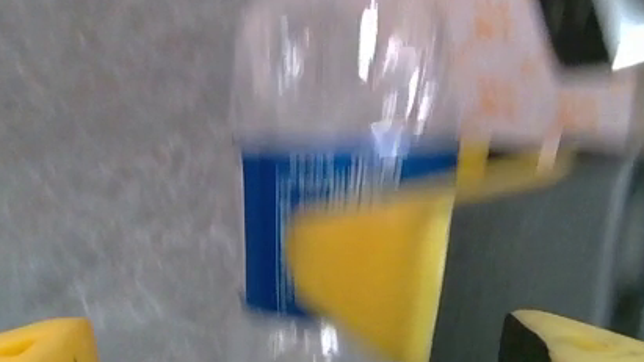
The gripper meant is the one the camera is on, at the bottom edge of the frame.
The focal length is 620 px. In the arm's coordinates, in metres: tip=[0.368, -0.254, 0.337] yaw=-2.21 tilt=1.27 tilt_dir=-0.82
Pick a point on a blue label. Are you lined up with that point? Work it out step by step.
Blue label: at (282, 179)
Spot straight below the gripper: below the picture
Offset right in the picture: about 0.007 m
Offset up in the picture: about 0.048 m
Picture right, in the arm's axes = (cos(yaw), sin(yaw)) = (cos(-2.21), sin(-2.21)) = (-0.597, -0.803)
Picture up, in the arm's axes = (-sin(yaw), cos(yaw)) = (0.803, -0.597)
Move = offset right * picture right + offset up * picture up = 0.007 * (-0.597, -0.803) + 0.048 * (0.803, -0.597) = (0.034, -0.034) m
New position = tip + move = (0.368, -0.254) + (0.034, -0.034) = (0.402, -0.288) m
Length of the move = sqrt(0.034^2 + (-0.034)^2) = 0.048 m
Lined up (within 0.02 m)? 0.048 >= 0.02, so no
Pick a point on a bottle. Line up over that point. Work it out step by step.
Bottle: at (345, 104)
Spot straight below the gripper: below the picture
Offset right in the picture: about 0.013 m
Offset up in the picture: about 0.060 m
Picture right, in the arm's axes = (cos(yaw), sin(yaw)) = (cos(-2.21), sin(-2.21)) = (-0.597, -0.803)
Picture up, in the arm's axes = (-sin(yaw), cos(yaw)) = (0.803, -0.597)
Move = offset right * picture right + offset up * picture up = 0.013 * (-0.597, -0.803) + 0.060 * (0.803, -0.597) = (0.040, -0.046) m
New position = tip + move = (0.368, -0.254) + (0.040, -0.046) = (0.408, -0.300) m
Length of the move = sqrt(0.040^2 + (-0.046)^2) = 0.061 m
Lined up before the move (within 0.02 m)? 0.061 >= 0.02, so no
